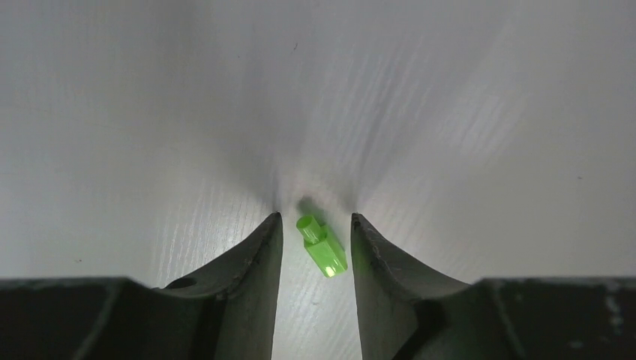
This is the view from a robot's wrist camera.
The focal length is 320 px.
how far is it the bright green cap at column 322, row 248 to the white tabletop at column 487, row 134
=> 3.4 inches
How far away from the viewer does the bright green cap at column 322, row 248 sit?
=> 5.9 inches
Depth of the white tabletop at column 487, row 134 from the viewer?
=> 5.3 inches
